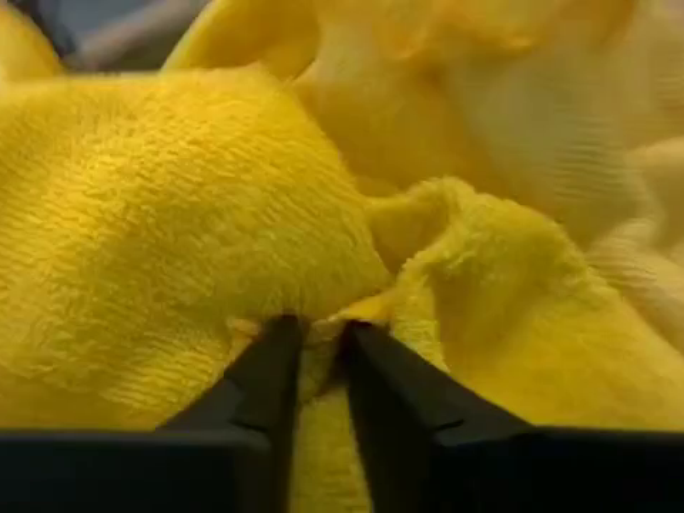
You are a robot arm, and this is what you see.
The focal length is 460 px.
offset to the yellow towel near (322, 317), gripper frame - 0.2 cm left, 0.9 cm up, 0.6 cm back
